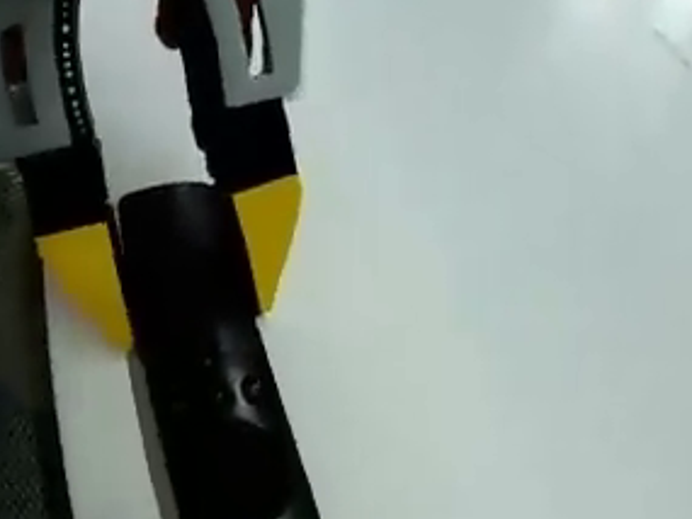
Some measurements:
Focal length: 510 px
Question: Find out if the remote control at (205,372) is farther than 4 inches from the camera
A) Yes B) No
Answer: A) Yes

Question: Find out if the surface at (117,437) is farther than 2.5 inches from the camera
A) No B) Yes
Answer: B) Yes

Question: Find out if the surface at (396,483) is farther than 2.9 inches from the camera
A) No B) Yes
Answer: B) Yes

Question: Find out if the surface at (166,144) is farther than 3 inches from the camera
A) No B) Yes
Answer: B) Yes

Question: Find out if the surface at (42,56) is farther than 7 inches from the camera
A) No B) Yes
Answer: A) No

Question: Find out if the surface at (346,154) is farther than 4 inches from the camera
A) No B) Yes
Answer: B) Yes

